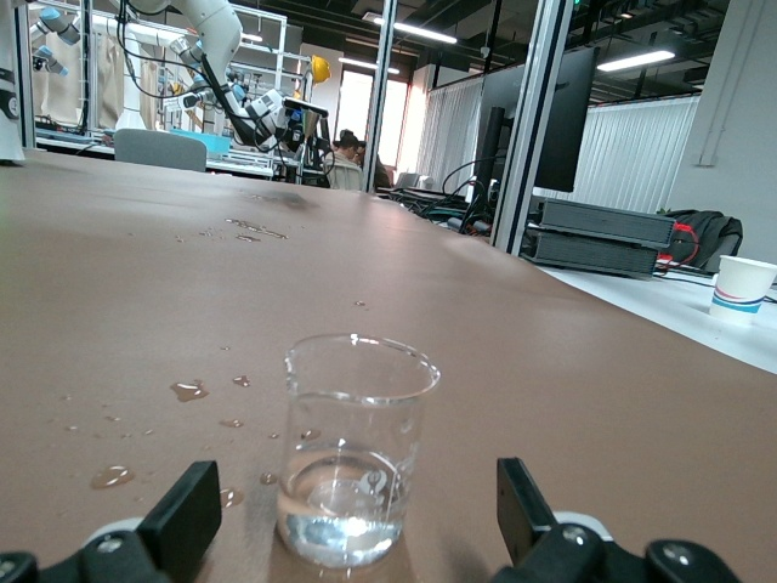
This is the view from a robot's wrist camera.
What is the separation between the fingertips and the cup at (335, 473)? Approximately 0.013 meters.
